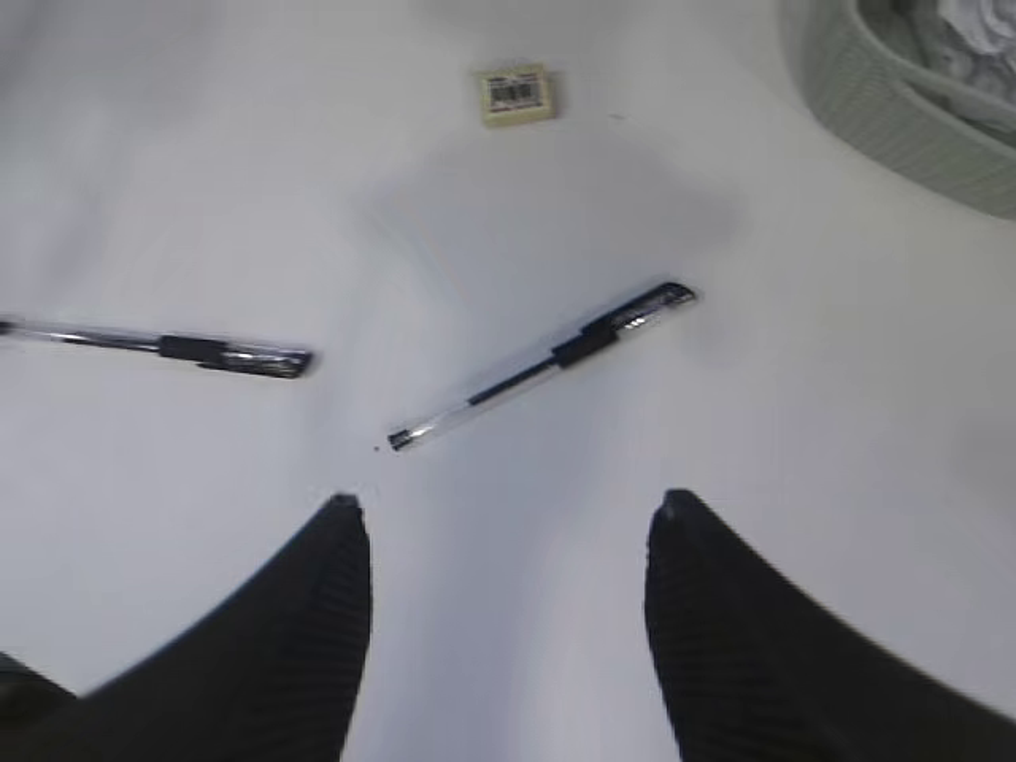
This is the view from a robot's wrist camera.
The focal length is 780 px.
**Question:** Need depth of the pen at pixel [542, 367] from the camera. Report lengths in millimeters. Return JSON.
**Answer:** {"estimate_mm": 348}

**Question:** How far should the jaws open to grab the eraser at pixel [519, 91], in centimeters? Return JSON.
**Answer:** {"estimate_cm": 3.4}

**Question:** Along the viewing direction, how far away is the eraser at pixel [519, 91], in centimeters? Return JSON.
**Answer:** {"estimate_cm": 35.5}

